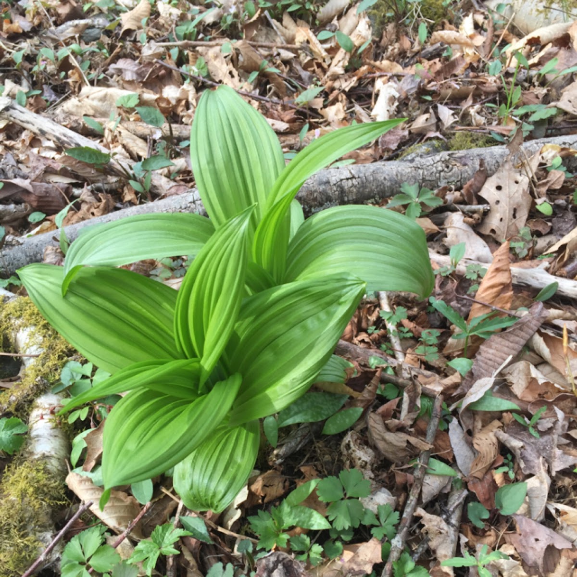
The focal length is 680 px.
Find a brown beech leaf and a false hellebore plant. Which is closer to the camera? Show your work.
Brown beech leaf: pixel (505, 345), depth ≈ 64.8 cm
False hellebore plant: pixel (224, 303), depth ≈ 50.4 cm
Comparison: 50.4 < 64.8
Closer: false hellebore plant
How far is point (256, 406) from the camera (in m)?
0.518
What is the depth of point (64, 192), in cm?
93.7
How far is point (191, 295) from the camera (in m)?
0.518
